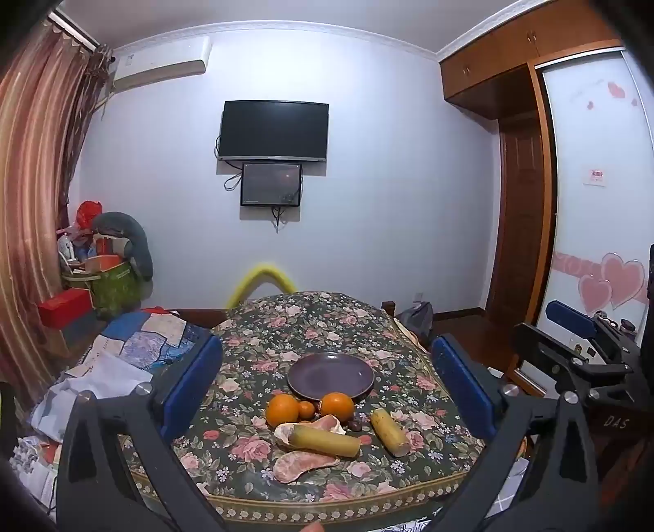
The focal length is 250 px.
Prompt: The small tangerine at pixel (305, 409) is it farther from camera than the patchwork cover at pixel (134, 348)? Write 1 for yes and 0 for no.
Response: 0

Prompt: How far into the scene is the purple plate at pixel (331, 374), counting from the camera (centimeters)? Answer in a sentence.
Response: Relative to the camera, the purple plate at pixel (331, 374) sits at a depth of 55.3 centimeters.

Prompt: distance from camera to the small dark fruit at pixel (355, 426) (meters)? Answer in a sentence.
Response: The distance between the lens and the small dark fruit at pixel (355, 426) is 0.380 meters.

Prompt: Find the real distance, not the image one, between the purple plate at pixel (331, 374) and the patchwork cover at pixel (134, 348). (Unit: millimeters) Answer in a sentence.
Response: Between the purple plate at pixel (331, 374) and the patchwork cover at pixel (134, 348), the distance is 811 millimeters.

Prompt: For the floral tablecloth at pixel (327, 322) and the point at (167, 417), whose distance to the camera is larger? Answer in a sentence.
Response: Of the floral tablecloth at pixel (327, 322) and the point at (167, 417), the one sitting further away is the floral tablecloth at pixel (327, 322).

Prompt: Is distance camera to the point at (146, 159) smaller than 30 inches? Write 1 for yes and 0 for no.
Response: 0

